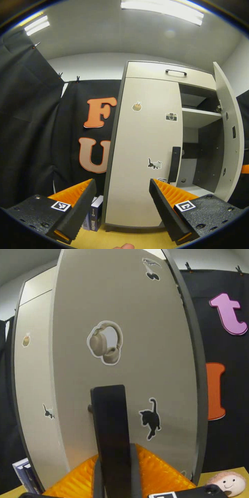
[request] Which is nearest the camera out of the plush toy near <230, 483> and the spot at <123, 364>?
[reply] the spot at <123, 364>
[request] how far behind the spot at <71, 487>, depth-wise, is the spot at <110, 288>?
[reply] 10.7 centimetres
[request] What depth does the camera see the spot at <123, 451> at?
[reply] 13.0 centimetres
